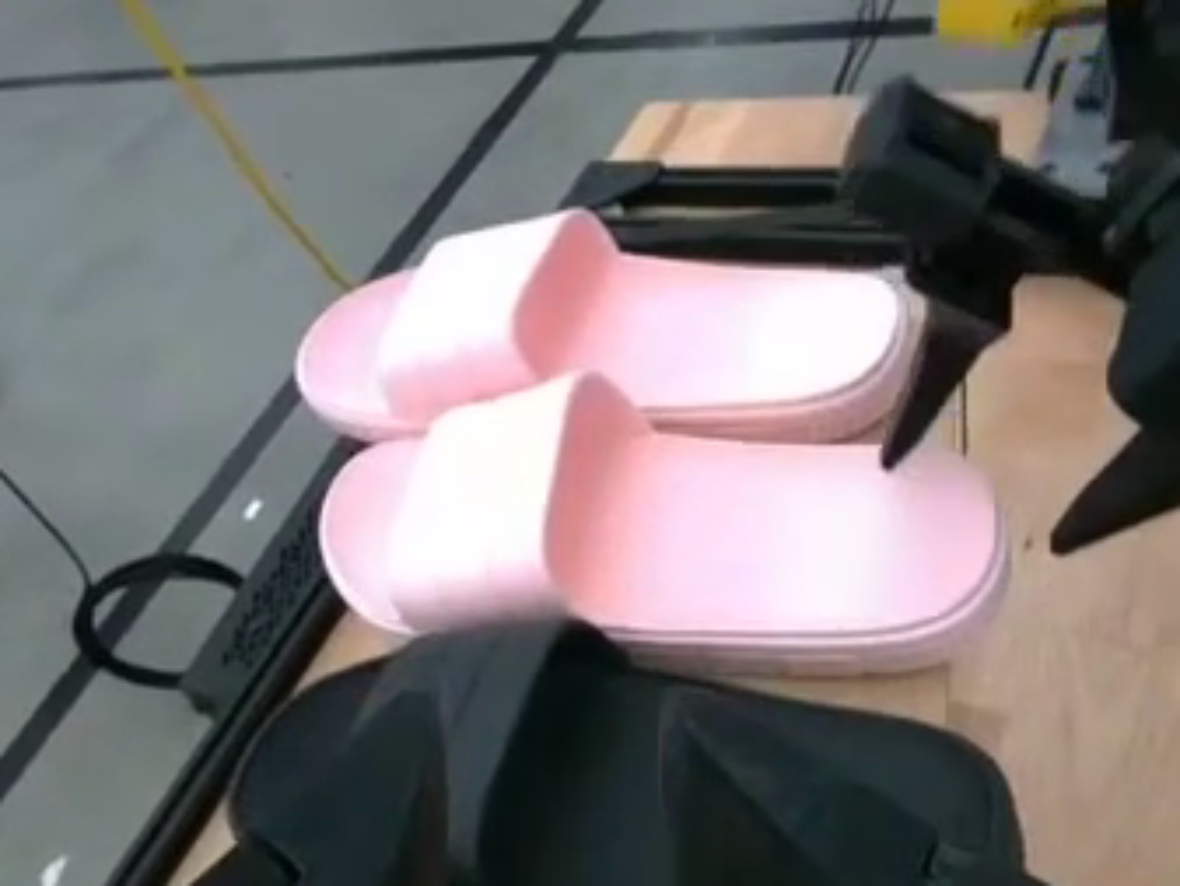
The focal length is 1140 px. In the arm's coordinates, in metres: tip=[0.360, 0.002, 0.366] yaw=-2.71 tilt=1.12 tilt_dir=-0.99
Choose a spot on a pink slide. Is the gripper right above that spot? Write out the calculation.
Pink slide: pixel (751, 555)
Where the gripper would land: below the image
Gap right in the image ≈ 0.032 m
Gap up in the image ≈ 0.189 m
Image right, in the arm's axes = (cos(yaw), sin(yaw)) = (cos(-2.71), sin(-2.71)) = (-0.908, -0.418)
Image up, in the arm's axes = (-sin(yaw), cos(yaw)) = (0.418, -0.908)
Move = gap right · image right + gap up · image up = 0.032 · (-0.908, -0.418) + 0.189 · (0.418, -0.908) = (0.050, -0.185) m
Target = tip + move = (0.360, 0.002) + (0.050, -0.185) = (0.410, -0.183) m
Length of the move = √(0.050² + (-0.185)²) = 0.192 m
Lined up (within 0.02 m)? 0.192 ≥ 0.02, so no
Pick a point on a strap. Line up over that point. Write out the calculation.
Strap: pixel (491, 288)
Where the gripper would land: below the image
Gap right in the image ≈ -0.045 m
Gap up in the image ≈ 0.328 m
Image right, in the arm's axes = (cos(yaw), sin(yaw)) = (cos(-2.71), sin(-2.71)) = (-0.908, -0.418)
Image up, in the arm's axes = (-sin(yaw), cos(yaw)) = (0.418, -0.908)
Move = gap right · image right + gap up · image up = -0.045 · (-0.908, -0.418) + 0.328 · (0.418, -0.908) = (0.178, -0.279) m
Target = tip + move = (0.360, 0.002) + (0.178, -0.279) = (0.538, -0.277) m
Length of the move = √(0.178² + (-0.279)²) = 0.331 m
Lined up before the move (within 0.02 m)? 0.331 ≥ 0.02, so no
